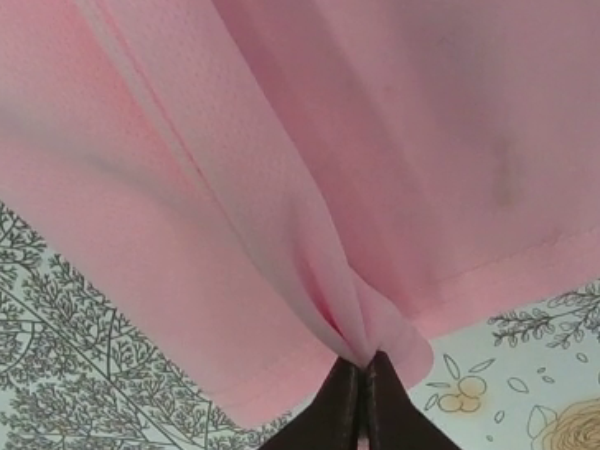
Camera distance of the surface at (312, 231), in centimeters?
14.4 cm
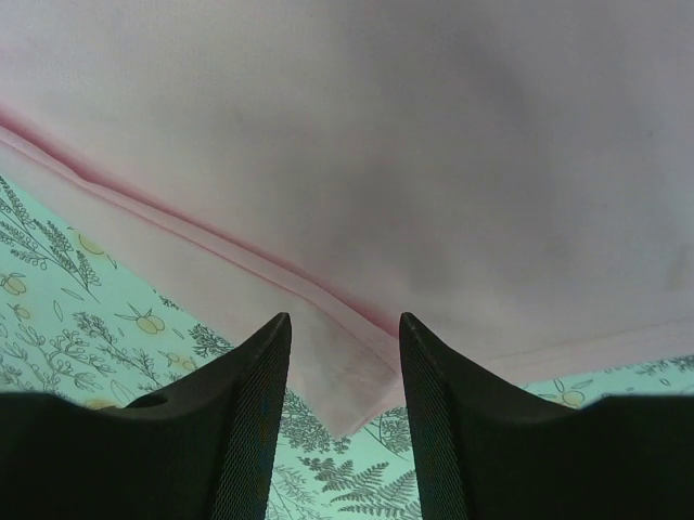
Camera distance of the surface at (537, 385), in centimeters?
18.3 cm
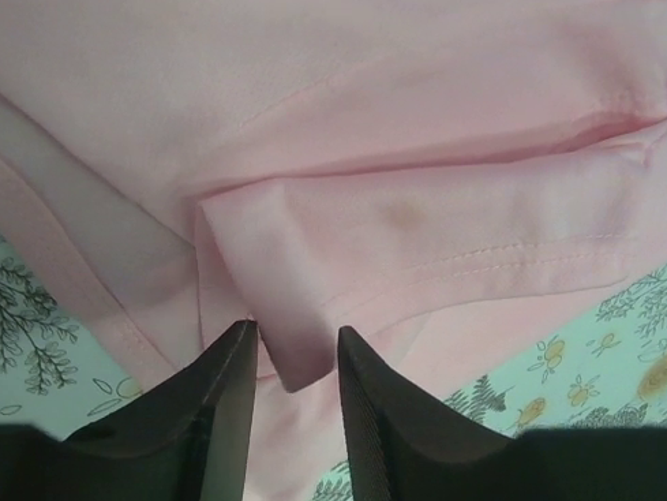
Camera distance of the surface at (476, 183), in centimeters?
17.7 cm
